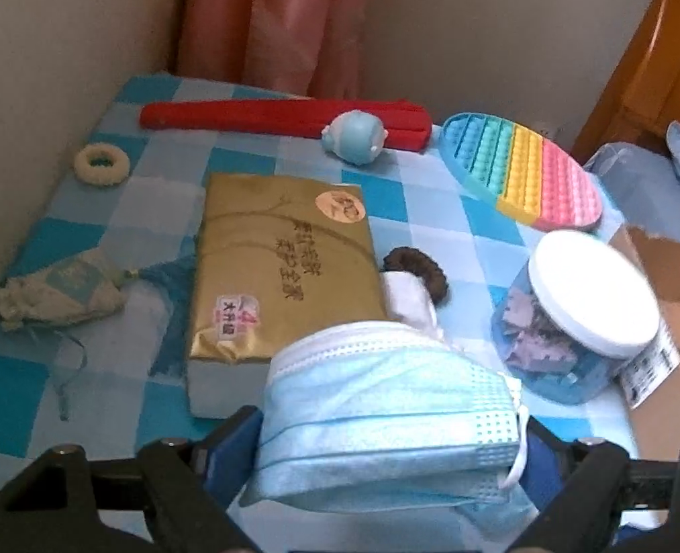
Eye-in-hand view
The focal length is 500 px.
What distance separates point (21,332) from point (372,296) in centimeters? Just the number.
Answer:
19.6
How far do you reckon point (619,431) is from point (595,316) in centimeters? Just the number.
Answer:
9.7
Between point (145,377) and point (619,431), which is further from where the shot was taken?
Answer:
point (619,431)
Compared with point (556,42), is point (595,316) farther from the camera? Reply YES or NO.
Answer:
NO.
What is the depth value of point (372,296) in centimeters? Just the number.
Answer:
23.8
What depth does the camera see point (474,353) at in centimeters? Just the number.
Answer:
30.8
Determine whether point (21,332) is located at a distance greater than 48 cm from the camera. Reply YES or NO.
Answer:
NO.
